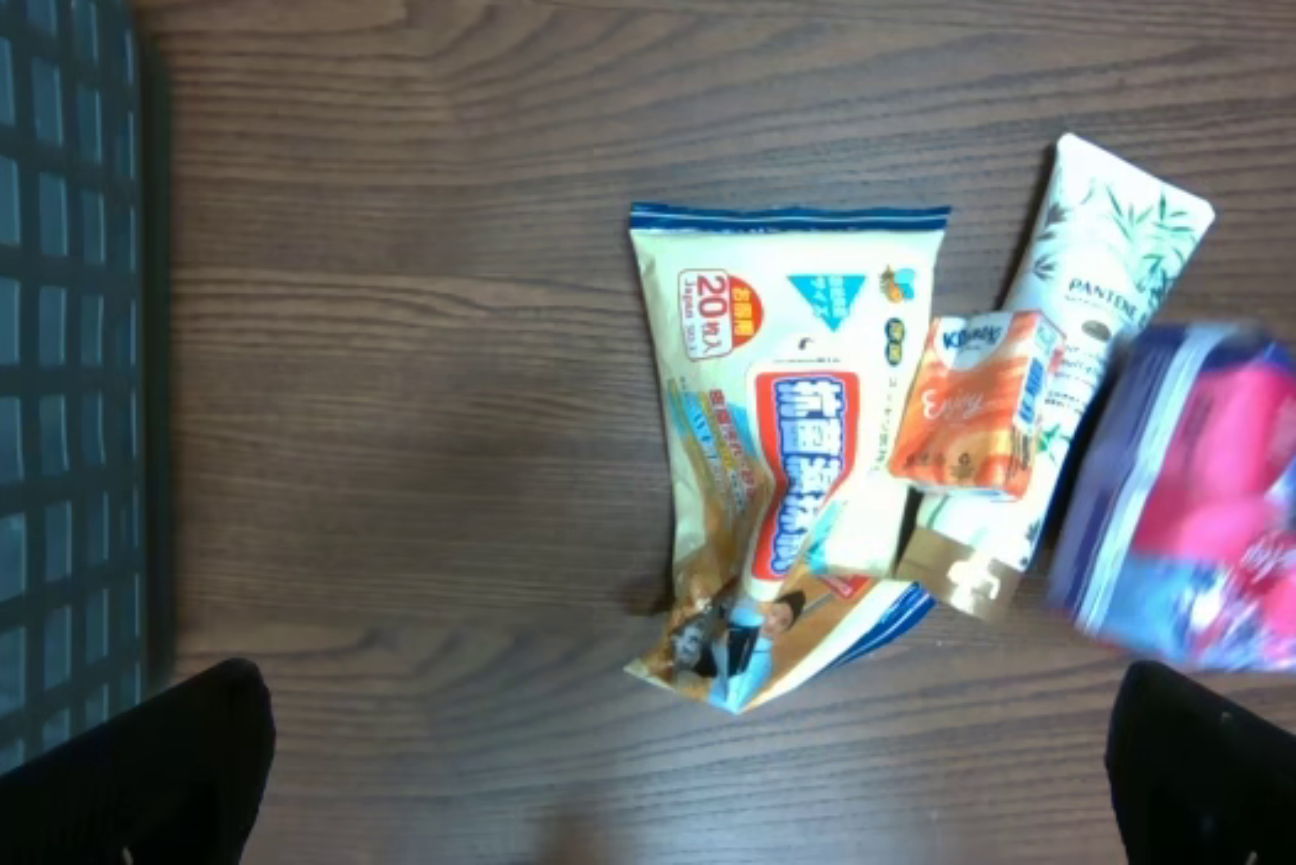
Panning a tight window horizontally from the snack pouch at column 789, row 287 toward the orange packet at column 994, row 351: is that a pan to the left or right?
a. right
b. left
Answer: a
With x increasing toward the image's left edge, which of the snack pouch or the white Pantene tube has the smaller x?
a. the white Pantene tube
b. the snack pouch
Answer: a
